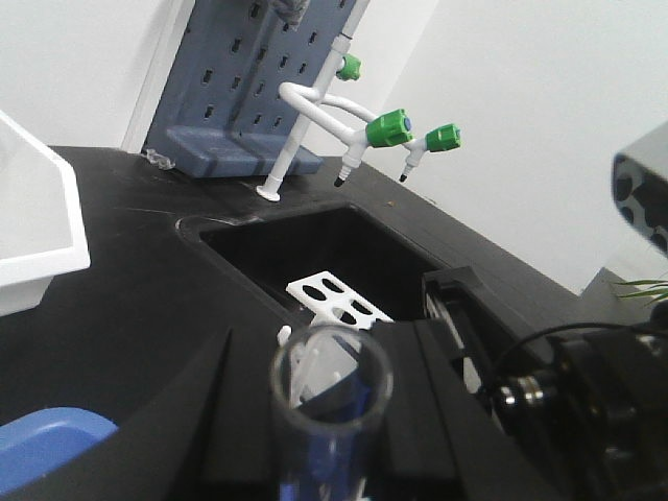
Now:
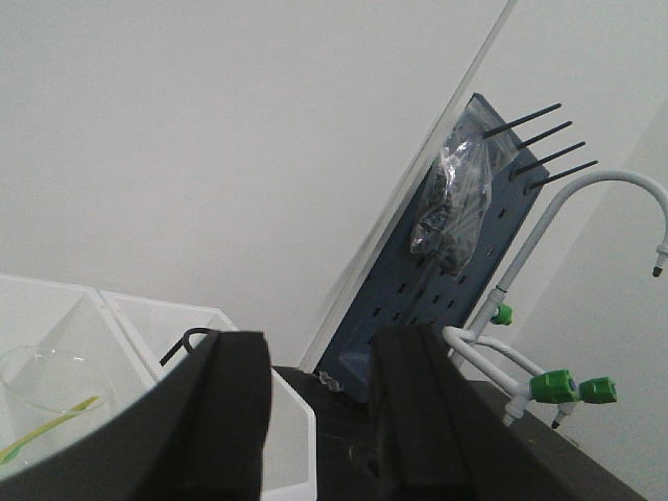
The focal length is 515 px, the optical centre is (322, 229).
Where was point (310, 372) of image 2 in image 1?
[136, 152]
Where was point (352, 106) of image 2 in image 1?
out of view
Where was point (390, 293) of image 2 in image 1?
[221, 51]
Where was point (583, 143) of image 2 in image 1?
out of view
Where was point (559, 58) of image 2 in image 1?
out of view
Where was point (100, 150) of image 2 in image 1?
out of view
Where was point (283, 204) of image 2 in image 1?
out of view
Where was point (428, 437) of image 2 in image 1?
on the gripper
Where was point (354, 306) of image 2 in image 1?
[175, 68]
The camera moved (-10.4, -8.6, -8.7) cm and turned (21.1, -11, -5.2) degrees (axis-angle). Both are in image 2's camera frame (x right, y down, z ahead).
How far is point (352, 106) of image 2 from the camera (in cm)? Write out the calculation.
In image 1: out of view, so can't triangulate
Estimated depth ≈ 73.0 cm
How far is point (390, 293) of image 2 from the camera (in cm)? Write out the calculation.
In image 1: (221, 51)
Lens distortion: small
Without the rotation = (221, 51) rotated by (-21.1, 11, 5.2) degrees = (332, 245)
Shift in x = 332 - 390 = -58 px
Pixels from centre = 332 - 322 = 10 px
Depth = (focal length · move right - pixels from centre · move ahead) / shift = (515 · (-10.4) - 10 · (-8.7)) / (-58) = (-5356 - (-87)) / (-58) = -5269 / (-58) = 90.8 cm
